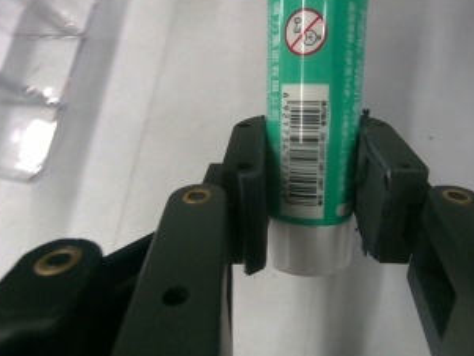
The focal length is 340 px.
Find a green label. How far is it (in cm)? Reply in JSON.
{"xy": [315, 16], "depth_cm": 7.2}
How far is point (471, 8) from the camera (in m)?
0.135
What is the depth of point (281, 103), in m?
0.079
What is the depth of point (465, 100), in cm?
12.7
